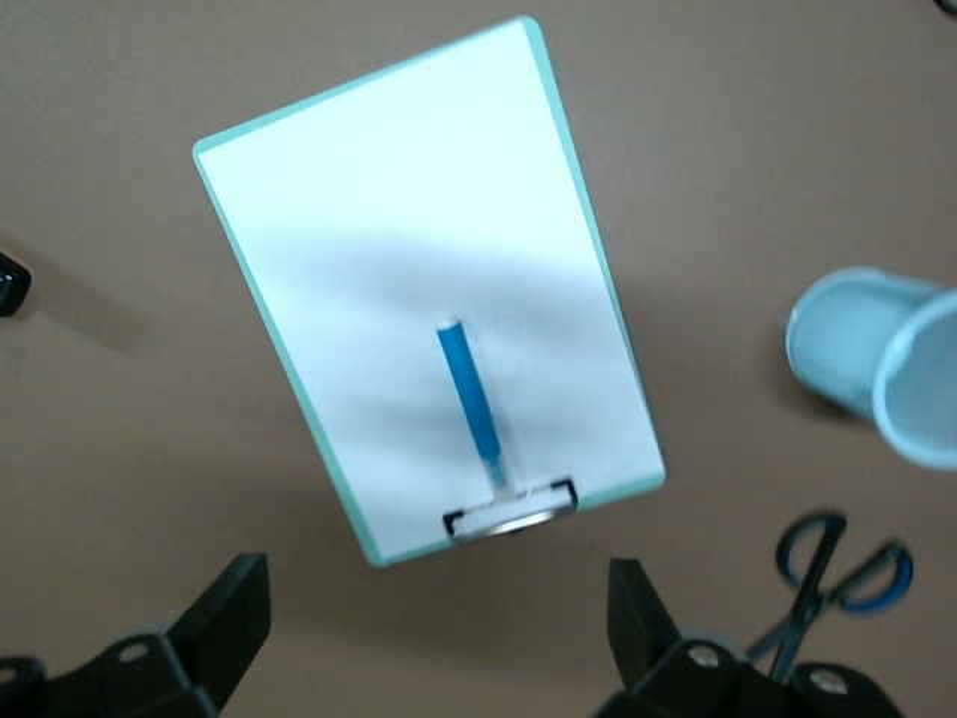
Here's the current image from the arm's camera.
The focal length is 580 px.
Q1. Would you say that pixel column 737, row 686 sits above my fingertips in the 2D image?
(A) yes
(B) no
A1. (B)

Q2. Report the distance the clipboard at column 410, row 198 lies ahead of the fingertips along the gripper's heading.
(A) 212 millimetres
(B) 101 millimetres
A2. (A)

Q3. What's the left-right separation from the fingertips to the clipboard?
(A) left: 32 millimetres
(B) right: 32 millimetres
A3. (A)

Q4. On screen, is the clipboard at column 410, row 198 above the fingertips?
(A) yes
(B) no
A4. (A)

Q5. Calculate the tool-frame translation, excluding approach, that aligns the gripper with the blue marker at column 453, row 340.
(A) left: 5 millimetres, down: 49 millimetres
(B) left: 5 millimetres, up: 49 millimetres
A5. (B)

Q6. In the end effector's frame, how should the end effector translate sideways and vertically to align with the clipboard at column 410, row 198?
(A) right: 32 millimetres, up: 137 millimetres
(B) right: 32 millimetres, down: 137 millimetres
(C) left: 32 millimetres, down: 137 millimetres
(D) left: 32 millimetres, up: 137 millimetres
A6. (D)

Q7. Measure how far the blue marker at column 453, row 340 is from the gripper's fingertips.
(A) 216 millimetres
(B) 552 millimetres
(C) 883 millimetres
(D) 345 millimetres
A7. (A)

